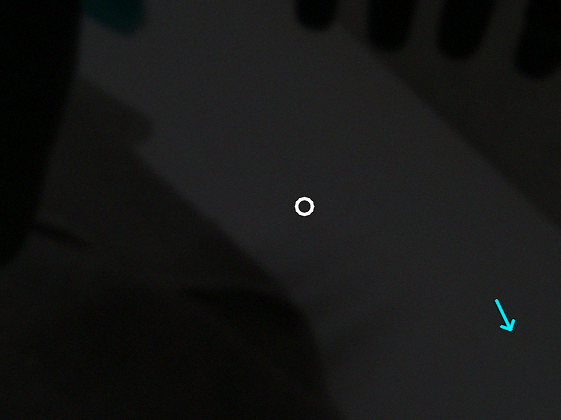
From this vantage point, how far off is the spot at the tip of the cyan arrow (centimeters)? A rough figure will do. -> about 38 centimetres
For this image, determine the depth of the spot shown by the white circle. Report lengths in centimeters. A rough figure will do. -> about 36 centimetres
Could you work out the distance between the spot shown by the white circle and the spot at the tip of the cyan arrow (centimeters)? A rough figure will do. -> about 18 centimetres
